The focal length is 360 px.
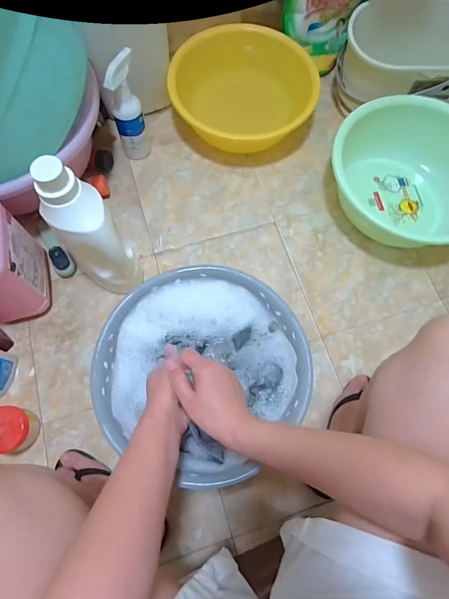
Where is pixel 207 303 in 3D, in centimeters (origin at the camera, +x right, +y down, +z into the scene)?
(-2.6, 0.6, 52.9)

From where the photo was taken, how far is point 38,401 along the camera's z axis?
64.4 centimetres

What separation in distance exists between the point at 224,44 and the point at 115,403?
71.5 centimetres

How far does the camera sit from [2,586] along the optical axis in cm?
25.3

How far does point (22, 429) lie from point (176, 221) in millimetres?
486

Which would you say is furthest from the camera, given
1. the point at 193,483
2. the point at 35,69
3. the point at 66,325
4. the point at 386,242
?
the point at 386,242

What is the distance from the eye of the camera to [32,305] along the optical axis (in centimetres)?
64.4

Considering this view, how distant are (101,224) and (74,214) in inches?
1.57

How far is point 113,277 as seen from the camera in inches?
25.93

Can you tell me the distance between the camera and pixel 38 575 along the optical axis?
0.264m

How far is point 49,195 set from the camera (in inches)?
19.96

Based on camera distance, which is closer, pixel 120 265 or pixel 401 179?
pixel 120 265

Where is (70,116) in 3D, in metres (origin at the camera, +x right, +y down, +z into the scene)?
(-0.254, -0.301, 0.594)

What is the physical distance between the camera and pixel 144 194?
2.604 feet

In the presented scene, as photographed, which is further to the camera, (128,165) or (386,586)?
(128,165)

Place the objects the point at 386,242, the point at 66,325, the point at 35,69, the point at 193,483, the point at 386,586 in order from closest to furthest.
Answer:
1. the point at 386,586
2. the point at 193,483
3. the point at 35,69
4. the point at 66,325
5. the point at 386,242

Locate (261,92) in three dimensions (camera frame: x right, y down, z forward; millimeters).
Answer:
(78, -438, 763)

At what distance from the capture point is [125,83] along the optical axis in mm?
666

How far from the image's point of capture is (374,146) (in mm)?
815

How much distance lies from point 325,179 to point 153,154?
0.394m

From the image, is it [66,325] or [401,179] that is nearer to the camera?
[66,325]

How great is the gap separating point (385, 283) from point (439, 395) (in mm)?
490

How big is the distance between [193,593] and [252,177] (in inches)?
29.07
